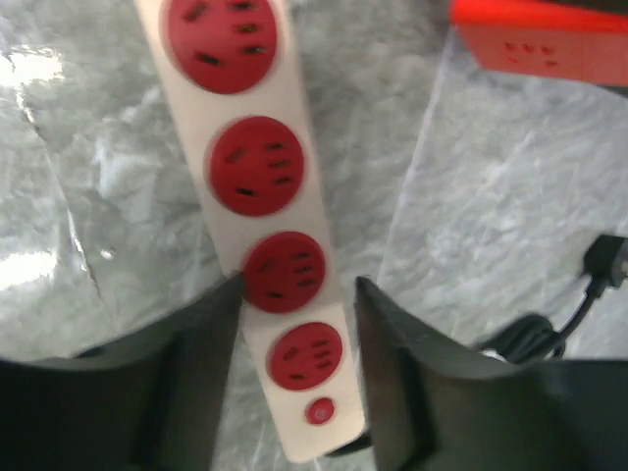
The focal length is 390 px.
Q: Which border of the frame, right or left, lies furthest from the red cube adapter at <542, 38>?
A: left
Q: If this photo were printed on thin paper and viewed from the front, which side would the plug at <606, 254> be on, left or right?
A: right
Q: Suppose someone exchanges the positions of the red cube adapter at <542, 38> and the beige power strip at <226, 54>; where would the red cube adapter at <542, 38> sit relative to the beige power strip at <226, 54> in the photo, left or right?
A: left
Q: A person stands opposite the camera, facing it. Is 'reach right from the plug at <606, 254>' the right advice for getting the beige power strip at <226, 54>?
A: yes
